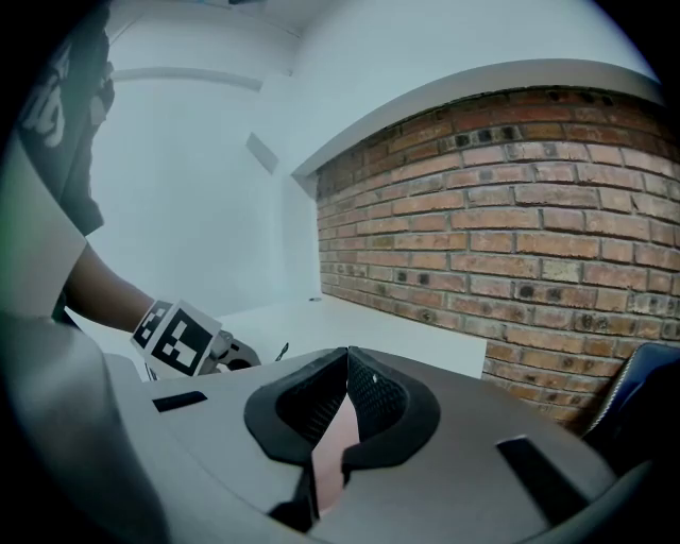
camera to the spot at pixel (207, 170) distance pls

57.3 centimeters

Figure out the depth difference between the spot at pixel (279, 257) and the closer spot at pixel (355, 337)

34.5 centimeters

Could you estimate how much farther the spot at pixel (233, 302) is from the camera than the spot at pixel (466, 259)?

31.6 centimeters

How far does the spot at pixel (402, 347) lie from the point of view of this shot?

38.2 centimeters

